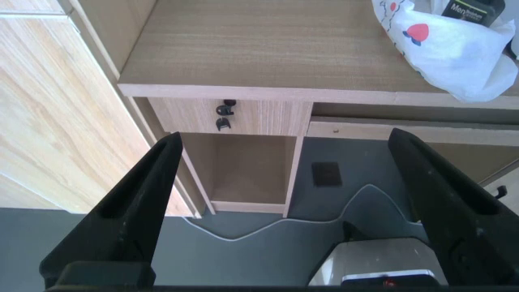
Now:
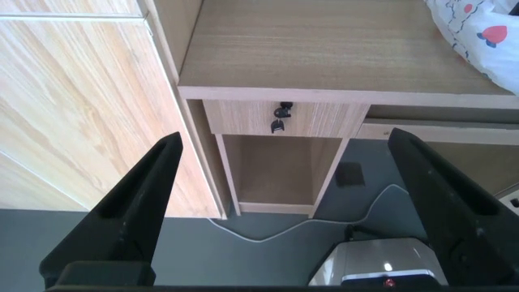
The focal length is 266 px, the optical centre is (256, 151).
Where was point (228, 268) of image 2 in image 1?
[199, 267]
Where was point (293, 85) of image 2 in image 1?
[231, 83]
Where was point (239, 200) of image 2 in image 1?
[211, 199]
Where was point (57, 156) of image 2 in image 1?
[17, 154]
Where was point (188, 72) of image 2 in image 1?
[130, 70]
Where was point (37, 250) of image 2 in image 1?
[9, 248]
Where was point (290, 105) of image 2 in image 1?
[233, 102]
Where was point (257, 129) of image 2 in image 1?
[208, 127]
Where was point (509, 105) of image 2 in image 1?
[446, 103]
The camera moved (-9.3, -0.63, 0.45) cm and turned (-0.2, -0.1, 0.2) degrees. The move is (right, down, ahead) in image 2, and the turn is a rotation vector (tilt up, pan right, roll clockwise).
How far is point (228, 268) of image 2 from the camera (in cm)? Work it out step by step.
In image 1: (199, 267)
Lens distortion: small
Corrected for the turn = (199, 267) rotated by (0.2, 0.1, -0.2) degrees = (200, 266)
Parallax in x = 200 - 228 = -28 px
Pixels from centre = 200 - 256 = -56 px
Depth = (focal length * move right - pixels from centre * move ahead) / parallax = (266 * (-9.3) - (-56) * 0.45) / (-28) = (-2473.8 - (-25.2)) / (-28) = -2448.6 / (-28) = 87.5 cm
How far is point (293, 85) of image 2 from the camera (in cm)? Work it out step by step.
In image 1: (231, 83)
Lens distortion: small
Corrected for the turn = (231, 83) rotated by (0.2, 0.1, -0.2) degrees = (231, 82)
Parallax in x = 231 - 293 = -62 px
Pixels from centre = 231 - 256 = -25 px
Depth = (focal length * move right - pixels from centre * move ahead) / parallax = (266 * (-9.3) - (-25) * 0.45) / (-62) = (-2473.8 - (-11.25)) / (-62) = -2462.55 / (-62) = 39.7 cm
